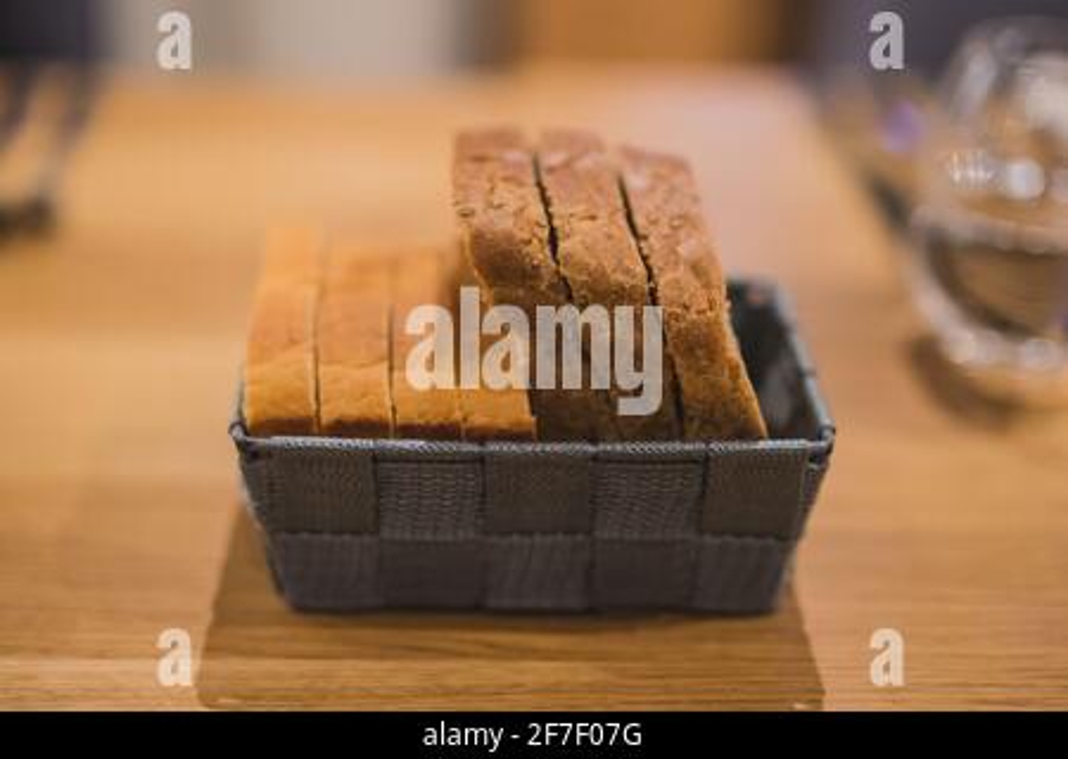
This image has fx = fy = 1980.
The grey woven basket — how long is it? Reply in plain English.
The maximum extent of the grey woven basket is roughly 7.6 inches.
